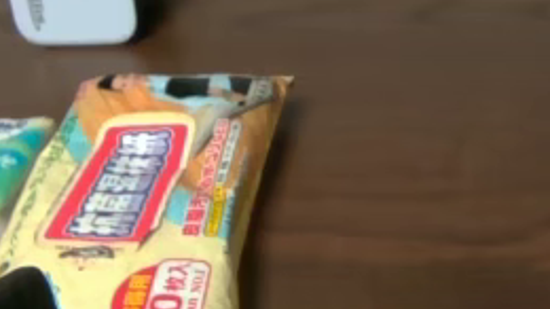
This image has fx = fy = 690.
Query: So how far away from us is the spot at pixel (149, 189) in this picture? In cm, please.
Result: Somewhere near 32.4 cm.
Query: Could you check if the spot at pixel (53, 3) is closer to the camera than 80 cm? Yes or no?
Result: yes
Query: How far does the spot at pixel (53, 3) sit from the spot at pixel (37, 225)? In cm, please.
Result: roughly 24.3 cm
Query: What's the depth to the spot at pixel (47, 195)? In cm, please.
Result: It's about 32.5 cm away.
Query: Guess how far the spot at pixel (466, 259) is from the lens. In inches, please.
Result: Somewhere near 12.5 in.
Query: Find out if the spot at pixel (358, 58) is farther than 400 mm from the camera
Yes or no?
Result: yes
